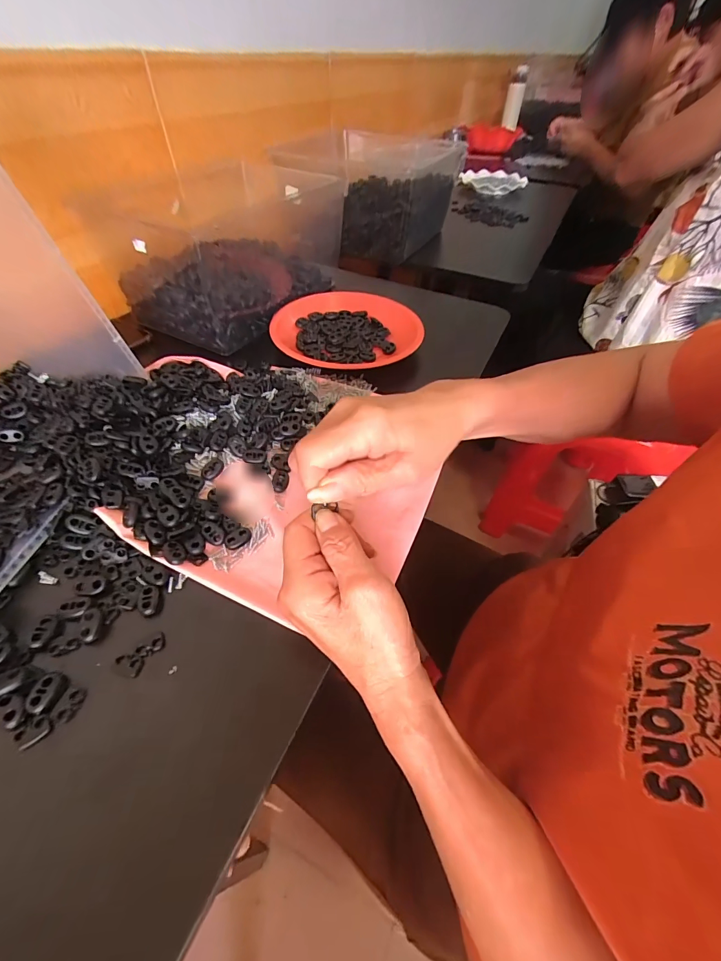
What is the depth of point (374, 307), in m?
0.490
